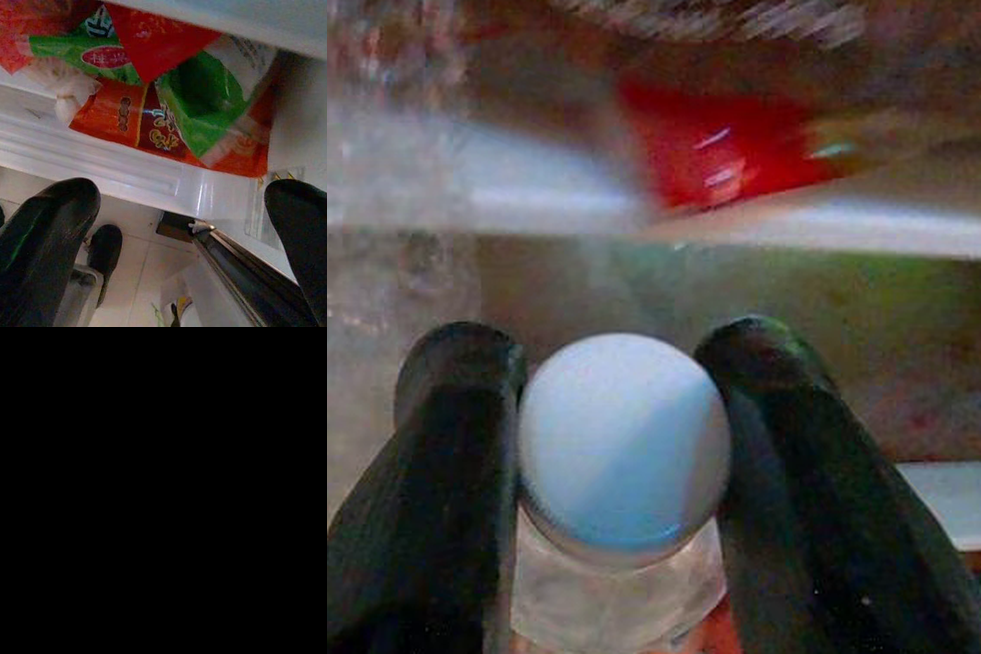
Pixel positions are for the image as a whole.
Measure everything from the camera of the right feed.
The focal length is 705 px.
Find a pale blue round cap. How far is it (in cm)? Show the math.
Pixel: (624, 442)
Edge pixels: (624, 334), (624, 563)
Span in pixels = 563 - 334 = 229 px
Physical span ≈ 2.7 cm
Distance from the camera = focal length × physical span / span in pixels = 705 × 2.7 / 229 = 8.3 cm
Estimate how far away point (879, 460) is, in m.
0.068
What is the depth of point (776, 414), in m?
0.074
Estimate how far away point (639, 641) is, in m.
0.112
